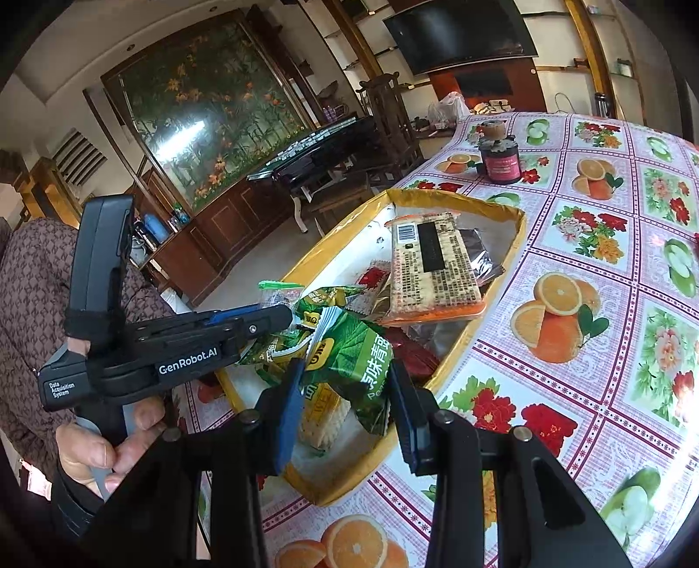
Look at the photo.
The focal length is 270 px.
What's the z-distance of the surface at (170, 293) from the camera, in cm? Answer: 221.1 cm.
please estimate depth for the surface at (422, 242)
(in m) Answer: 0.190 m.
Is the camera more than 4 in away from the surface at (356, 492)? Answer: Yep.
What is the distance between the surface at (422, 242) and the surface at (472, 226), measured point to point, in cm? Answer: 11.4 cm.
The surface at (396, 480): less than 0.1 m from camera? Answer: Nope.
